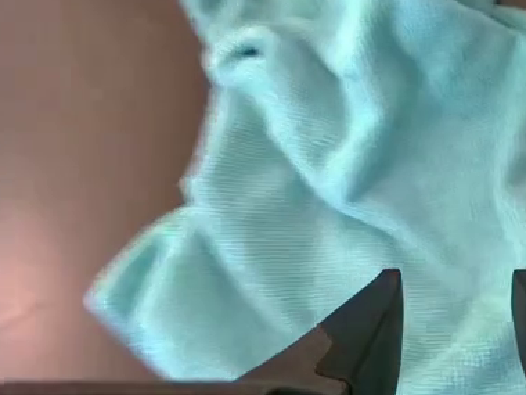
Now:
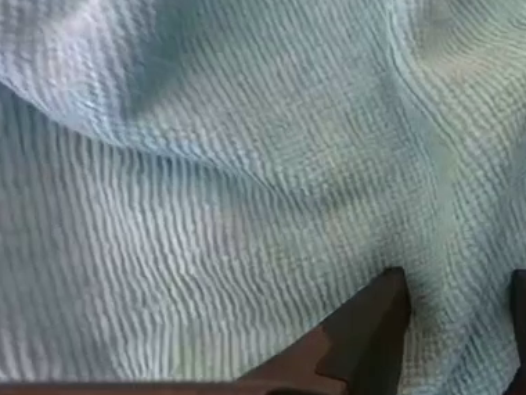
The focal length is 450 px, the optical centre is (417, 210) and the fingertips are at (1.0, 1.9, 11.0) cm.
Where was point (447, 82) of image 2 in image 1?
[524, 203]
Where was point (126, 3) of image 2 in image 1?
[362, 148]
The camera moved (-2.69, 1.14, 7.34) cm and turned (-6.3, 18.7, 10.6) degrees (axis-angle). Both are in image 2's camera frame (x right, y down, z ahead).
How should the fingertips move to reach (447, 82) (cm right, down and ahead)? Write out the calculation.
Match in image 1: (524, 203)
Lens distortion: small
Without the rotation = (524, 203) rotated by (6.3, -18.7, -10.6) degrees = (368, 148)
Shift in x = 368 − 447 = -79 px
Pixels from centre = 368 − 417 = -49 px
Depth = (focal length × move right − pixels from centre × move ahead) / shift = (450 × (-2.69) − (-49) × 7.34) / (-79) = (-1210.5 − (-359.66)) / (-79) = -850.84 / (-79) = 10.8 cm
Right of the camera = (x − centre x) × depth / focal length = (447 − 417) × 10.8 / 450 = 0.7 cm
Down from the camera = (y − centre y) × depth / focal length = (82 − 210) × 10.8 / 450 = -3.1 cm
From the fingertips = (right, down, depth) − fingertips = (0.7, -3.1, 10.8) − (1.0, 1.9, 11.0) = (-0.3, -5.0, -0.2) cm
Would the fingertips close on that exact spot? no
